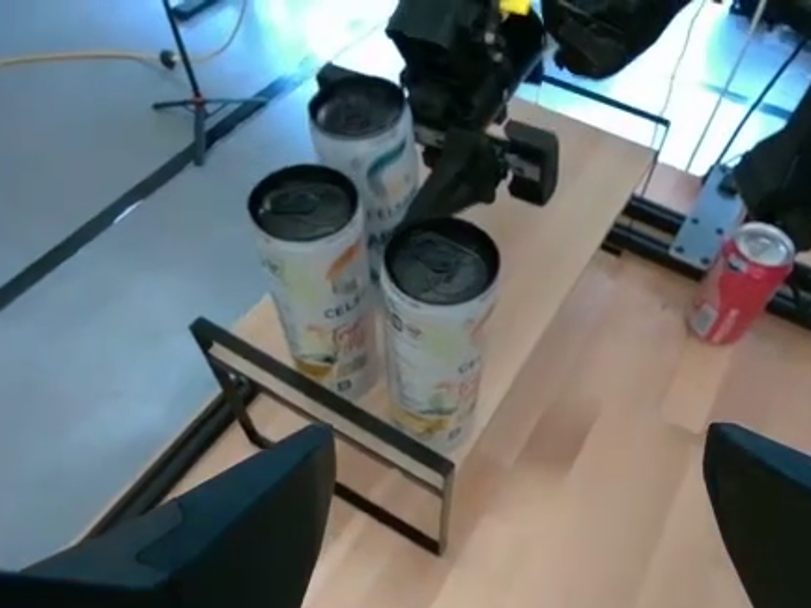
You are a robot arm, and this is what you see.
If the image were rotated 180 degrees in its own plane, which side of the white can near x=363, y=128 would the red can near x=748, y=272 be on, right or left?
left
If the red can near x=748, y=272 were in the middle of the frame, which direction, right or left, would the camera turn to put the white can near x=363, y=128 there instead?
left
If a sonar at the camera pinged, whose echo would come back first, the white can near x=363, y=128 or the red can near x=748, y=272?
the white can
